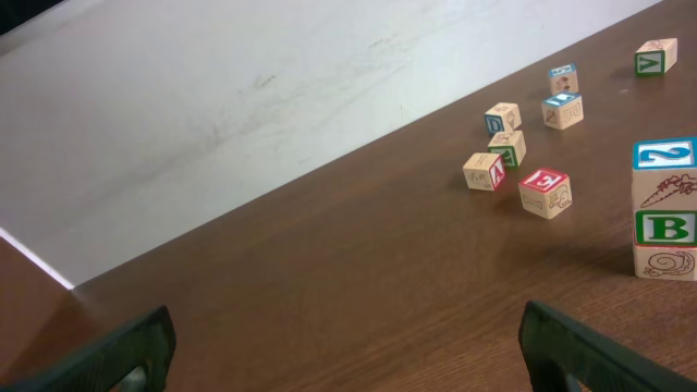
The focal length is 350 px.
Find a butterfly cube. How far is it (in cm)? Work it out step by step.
Pixel: (546, 185)
Endpoints: (541, 168), (549, 218)
Apparent span = √((549 − 541)² + (218 − 168)²) = 51 px
Actual span ≈ 4.7 cm
Distance = focal length × actual span ÷ apparent span = 350 × 4.7 ÷ 51 = 32.3 cm
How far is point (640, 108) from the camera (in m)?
0.385
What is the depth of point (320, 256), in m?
0.419
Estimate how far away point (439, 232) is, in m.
0.365
